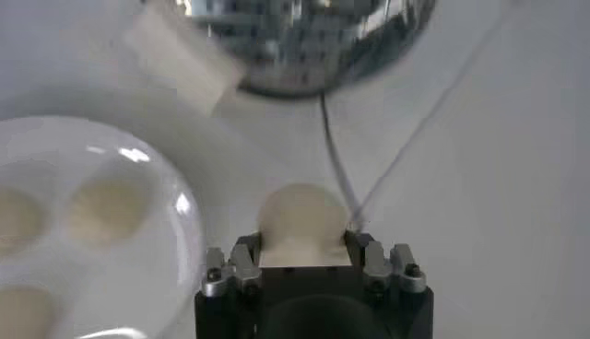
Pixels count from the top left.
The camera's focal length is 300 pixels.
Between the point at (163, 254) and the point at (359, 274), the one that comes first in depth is the point at (359, 274).
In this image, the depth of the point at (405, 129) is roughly 58 cm.
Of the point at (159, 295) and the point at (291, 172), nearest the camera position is the point at (159, 295).
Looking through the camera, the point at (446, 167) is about 64 cm away.
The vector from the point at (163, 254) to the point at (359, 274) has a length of 33 cm.
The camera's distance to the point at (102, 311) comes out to 39 cm.
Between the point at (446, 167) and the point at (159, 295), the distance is 58 cm.
